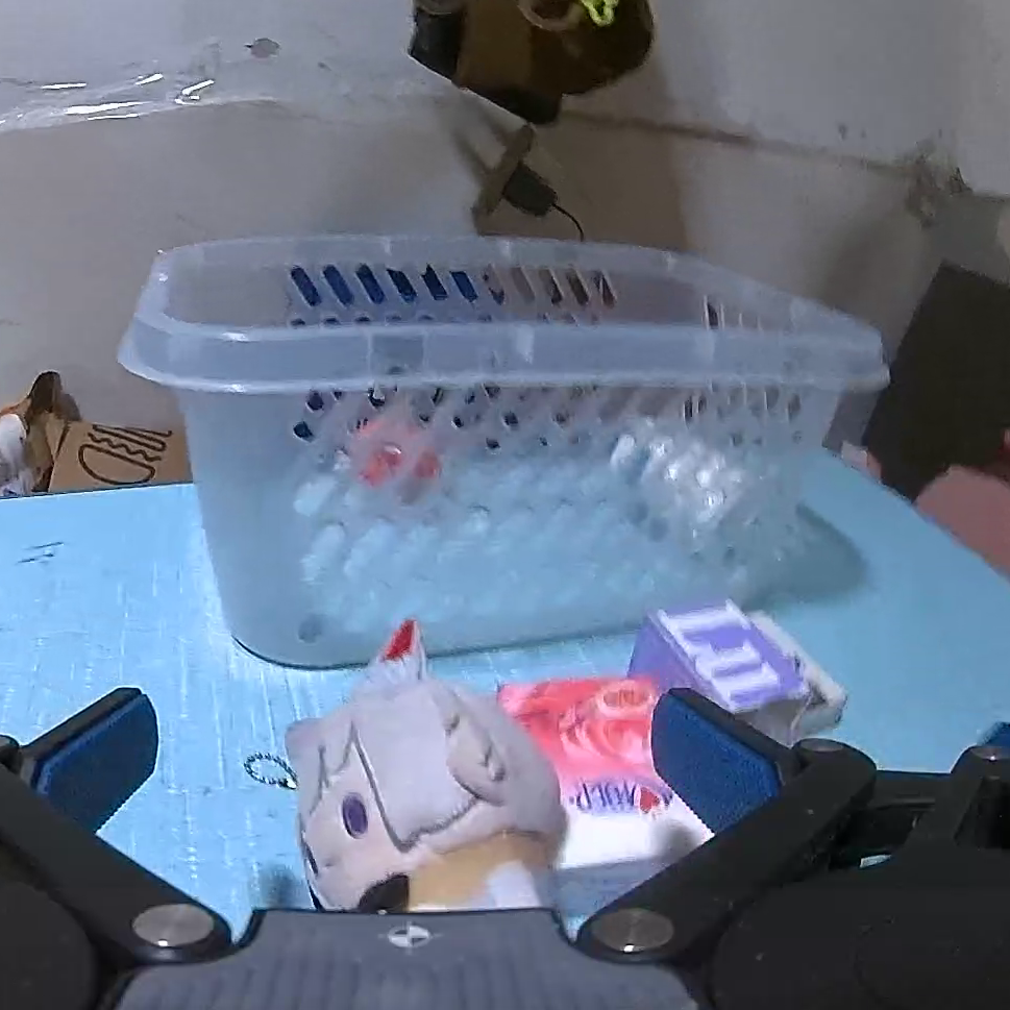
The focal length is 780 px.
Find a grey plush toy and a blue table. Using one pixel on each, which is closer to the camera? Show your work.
Grey plush toy: pixel (423, 785), depth ~ 15.4 cm
Blue table: pixel (35, 612), depth ~ 29.6 cm
Compare the depths: 15.4 < 29.6
Closer: grey plush toy
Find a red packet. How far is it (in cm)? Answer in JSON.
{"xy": [397, 461], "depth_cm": 23.5}
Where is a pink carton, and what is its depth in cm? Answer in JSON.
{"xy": [612, 759], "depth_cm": 20.4}
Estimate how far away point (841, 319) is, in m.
0.284
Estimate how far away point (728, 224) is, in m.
1.042
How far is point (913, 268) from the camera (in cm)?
110.7
